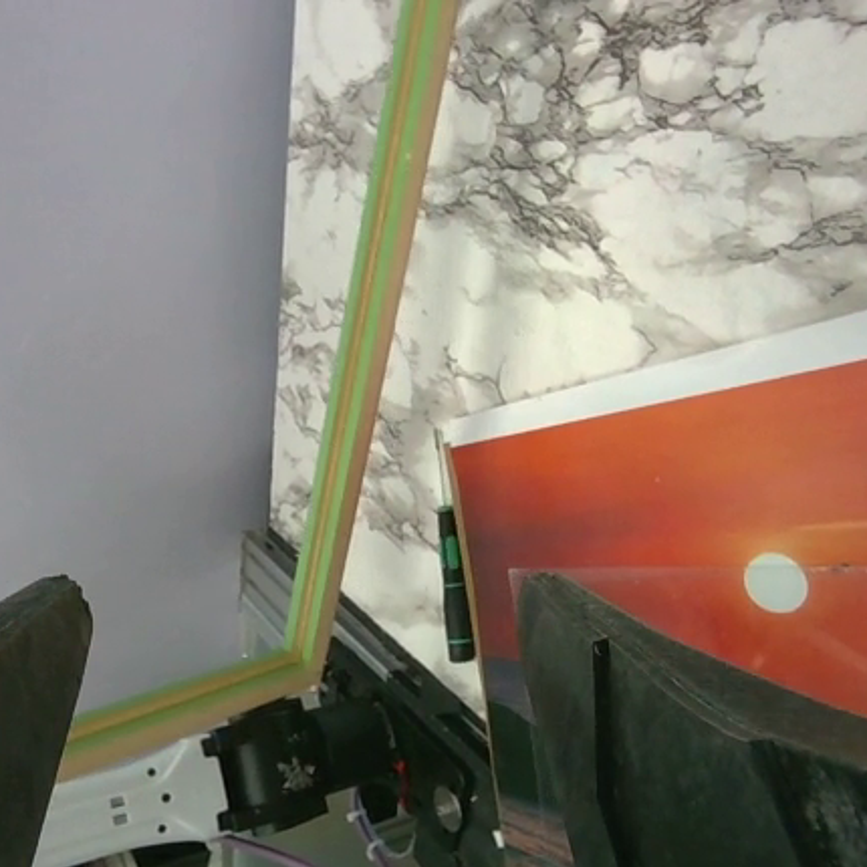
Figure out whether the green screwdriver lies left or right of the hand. right
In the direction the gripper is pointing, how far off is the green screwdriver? approx. 16.0 cm
